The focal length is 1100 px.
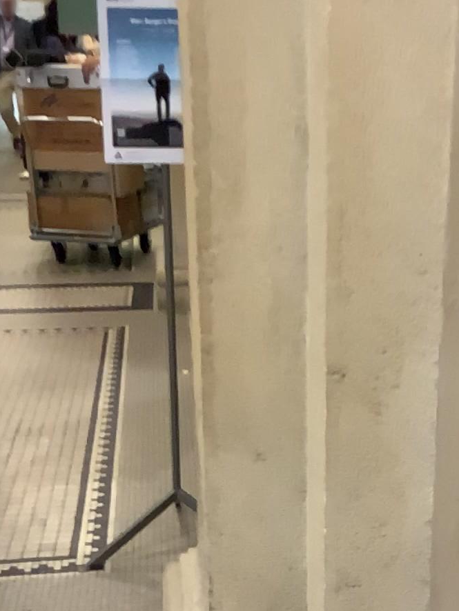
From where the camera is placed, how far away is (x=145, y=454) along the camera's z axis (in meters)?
3.60

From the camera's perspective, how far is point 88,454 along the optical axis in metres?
3.83

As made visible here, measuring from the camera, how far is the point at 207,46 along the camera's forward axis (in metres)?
1.68

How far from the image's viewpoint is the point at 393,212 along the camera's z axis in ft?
5.16

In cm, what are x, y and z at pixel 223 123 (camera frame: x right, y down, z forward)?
(-1, -27, 170)

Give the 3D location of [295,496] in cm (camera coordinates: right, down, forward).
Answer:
(11, 33, 185)

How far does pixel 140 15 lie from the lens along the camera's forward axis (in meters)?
2.90

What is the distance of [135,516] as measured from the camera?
331cm

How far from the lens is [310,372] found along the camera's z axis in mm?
1683

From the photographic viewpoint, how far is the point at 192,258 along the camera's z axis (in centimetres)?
177

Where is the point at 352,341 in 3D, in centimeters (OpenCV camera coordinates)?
(18, 5, 160)

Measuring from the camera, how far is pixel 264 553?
6.15ft
